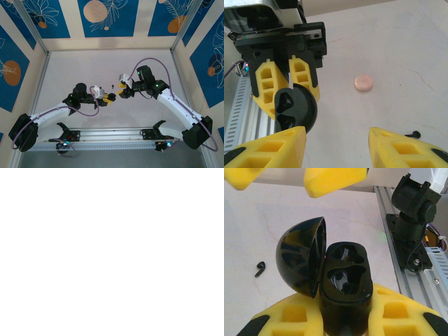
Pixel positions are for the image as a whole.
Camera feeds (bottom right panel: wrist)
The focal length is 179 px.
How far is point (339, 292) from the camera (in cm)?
6.4
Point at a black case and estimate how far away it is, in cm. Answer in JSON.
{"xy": [345, 279], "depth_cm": 7.7}
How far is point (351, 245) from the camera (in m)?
0.096
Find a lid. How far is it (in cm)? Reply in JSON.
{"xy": [300, 256], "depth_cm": 6.4}
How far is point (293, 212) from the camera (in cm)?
50.8
